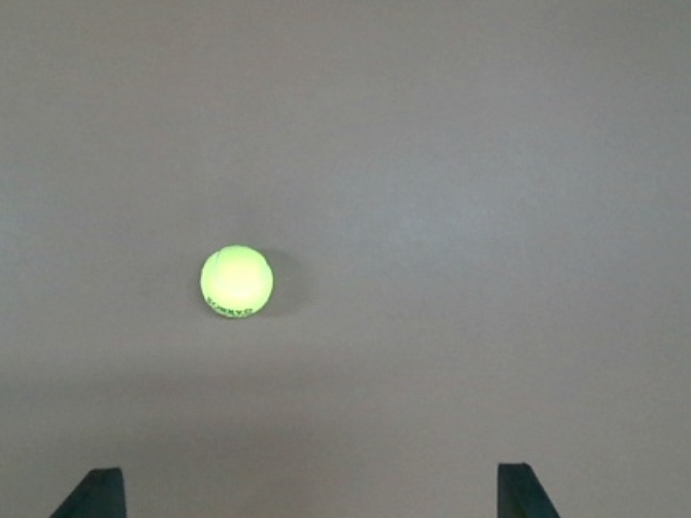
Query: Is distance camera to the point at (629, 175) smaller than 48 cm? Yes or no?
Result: no
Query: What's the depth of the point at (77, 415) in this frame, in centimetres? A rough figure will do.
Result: The point at (77, 415) sits about 63 cm away.
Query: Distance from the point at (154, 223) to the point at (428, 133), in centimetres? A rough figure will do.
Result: Straight line: 29 cm.
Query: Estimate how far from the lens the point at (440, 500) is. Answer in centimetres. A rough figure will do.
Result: I'd estimate 63 cm.
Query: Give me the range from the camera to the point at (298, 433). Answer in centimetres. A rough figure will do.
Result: 63 cm or so.
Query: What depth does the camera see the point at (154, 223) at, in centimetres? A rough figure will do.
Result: That's 64 cm.
